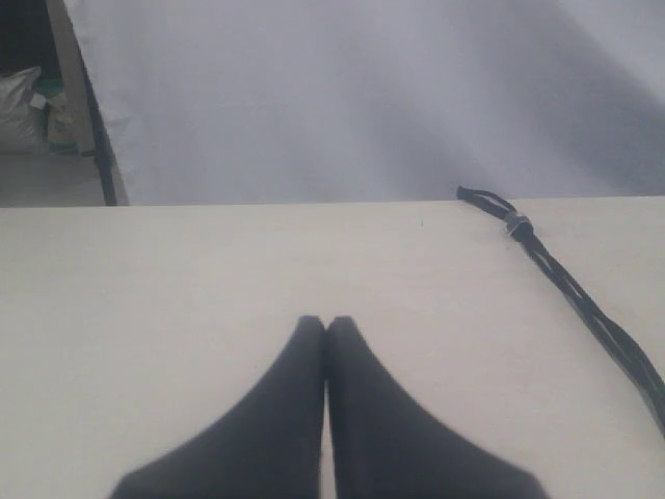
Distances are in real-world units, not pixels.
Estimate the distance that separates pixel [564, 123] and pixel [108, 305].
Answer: Best guess: 711 mm.
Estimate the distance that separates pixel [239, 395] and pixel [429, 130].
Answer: Best guess: 564 mm.
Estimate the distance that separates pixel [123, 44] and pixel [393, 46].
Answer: Best guess: 399 mm.
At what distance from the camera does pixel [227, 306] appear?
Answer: I'd estimate 487 mm.
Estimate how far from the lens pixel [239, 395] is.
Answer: 380 mm.
